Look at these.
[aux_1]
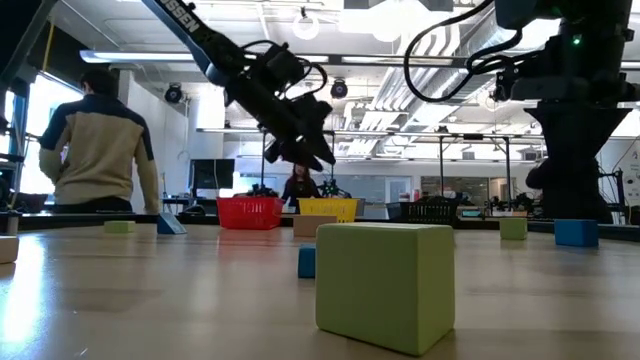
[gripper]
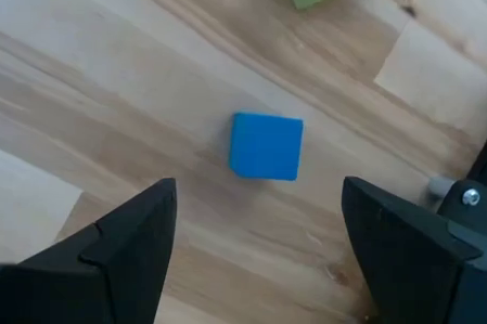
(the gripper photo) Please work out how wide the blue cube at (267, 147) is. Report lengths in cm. 3.5cm
